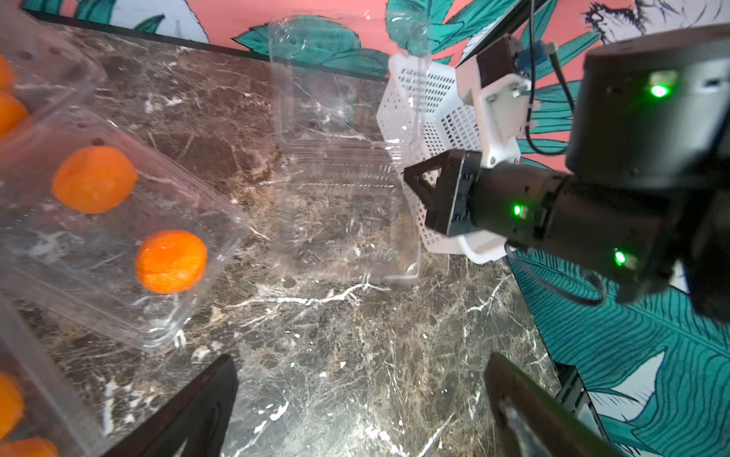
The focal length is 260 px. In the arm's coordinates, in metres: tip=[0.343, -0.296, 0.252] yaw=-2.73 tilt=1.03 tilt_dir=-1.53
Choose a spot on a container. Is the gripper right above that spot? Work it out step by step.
Container: pixel (67, 251)
Spot straight below the gripper: (246, 359)
Gap right in the image ~ -0.171 m
Gap up in the image ~ 0.084 m
Image right, in the arm's axes = (cos(yaw), sin(yaw)) = (cos(-2.73), sin(-2.73)) = (-0.916, -0.400)
Image up, in the arm's axes = (-sin(yaw), cos(yaw)) = (0.400, -0.916)
Move = gap right * image right + gap up * image up = -0.171 * (-0.916, -0.400) + 0.084 * (0.400, -0.916) = (0.190, -0.009) m
Target = tip + move = (0.343, -0.296) + (0.190, -0.009) = (0.533, -0.305) m
Length of the move = sqrt(0.190**2 + (-0.009)**2) = 0.190 m
Lined up (within 0.02 m)? 0.190 >= 0.02, so no
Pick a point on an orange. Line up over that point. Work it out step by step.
Orange: pixel (95, 179)
Spot straight below the gripper: (246, 359)
Gap right in the image ~ -0.155 m
Gap up in the image ~ 0.130 m
Image right, in the arm's axes = (cos(yaw), sin(yaw)) = (cos(-2.73), sin(-2.73)) = (-0.916, -0.400)
Image up, in the arm's axes = (-sin(yaw), cos(yaw)) = (0.400, -0.916)
Move = gap right * image right + gap up * image up = -0.155 * (-0.916, -0.400) + 0.130 * (0.400, -0.916) = (0.194, -0.057) m
Target = tip + move = (0.343, -0.296) + (0.194, -0.057) = (0.537, -0.353) m
Length of the move = sqrt(0.194**2 + (-0.057)**2) = 0.202 m
Already lined up (within 0.02 m)? 0.202 >= 0.02, so no
